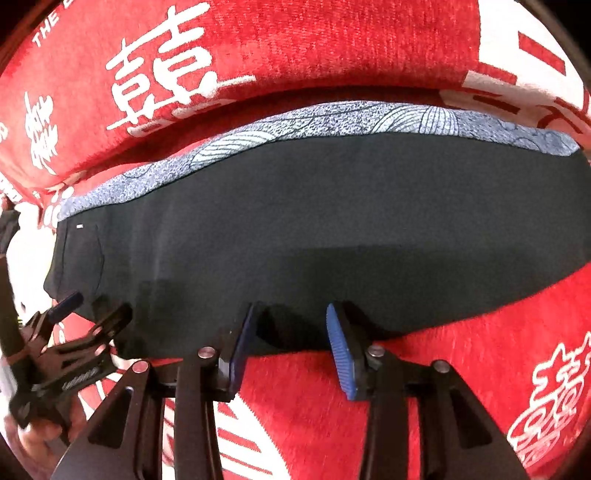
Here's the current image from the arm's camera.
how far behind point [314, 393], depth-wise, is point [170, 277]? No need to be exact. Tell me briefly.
Around 5 cm, I think.
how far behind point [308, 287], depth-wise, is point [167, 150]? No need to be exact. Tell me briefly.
Around 11 cm, I think.
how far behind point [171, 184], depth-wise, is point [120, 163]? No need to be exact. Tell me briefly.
Around 7 cm, I think.
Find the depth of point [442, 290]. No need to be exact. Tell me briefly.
Somewhere near 12 cm.
